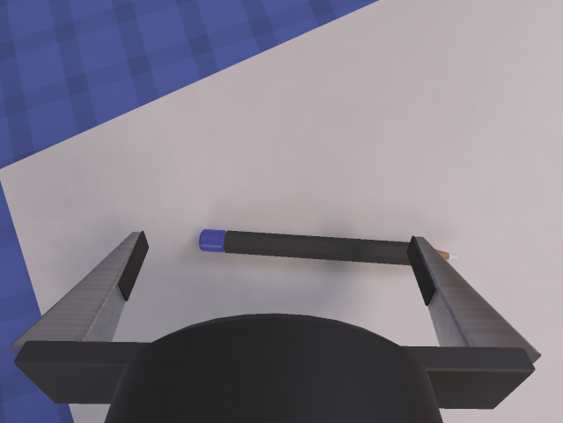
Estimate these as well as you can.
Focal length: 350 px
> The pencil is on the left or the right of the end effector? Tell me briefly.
Right, I think.
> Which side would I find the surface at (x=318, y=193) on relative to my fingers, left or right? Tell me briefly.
I'd say right.
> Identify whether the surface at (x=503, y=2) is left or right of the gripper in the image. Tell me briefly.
Right, that's it.
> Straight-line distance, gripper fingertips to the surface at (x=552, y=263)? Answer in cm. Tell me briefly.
The fingertips are 13 cm from the surface at (x=552, y=263).
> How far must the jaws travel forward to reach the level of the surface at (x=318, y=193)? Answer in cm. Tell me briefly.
Looks like 5 cm.
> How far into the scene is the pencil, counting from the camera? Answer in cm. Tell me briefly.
Maybe 16 cm.
